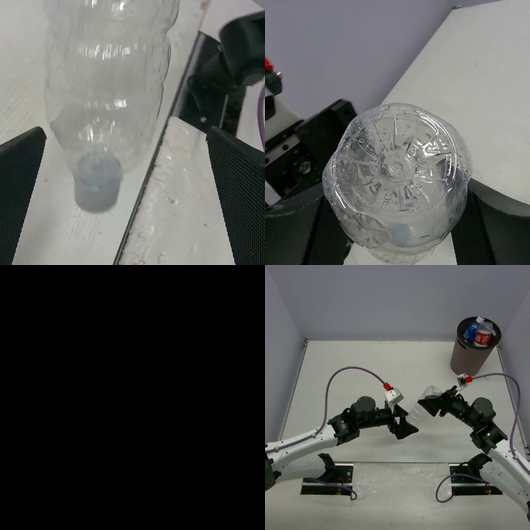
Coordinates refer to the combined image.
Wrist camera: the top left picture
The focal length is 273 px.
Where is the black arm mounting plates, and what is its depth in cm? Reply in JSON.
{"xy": [210, 96], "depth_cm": 46.4}
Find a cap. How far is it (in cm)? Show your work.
Position in the image: (97, 184)
Opposite edges: (98, 151), (98, 211)
Span in pixels = 211 - 151 = 60 px
Real span ~ 7.3 cm
Depth = focal length * real span / span in pixels = 273 * 7.3 / 60 = 33.2 cm
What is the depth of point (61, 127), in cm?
34.9
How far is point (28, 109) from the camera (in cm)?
34.3
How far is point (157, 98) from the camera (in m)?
0.43
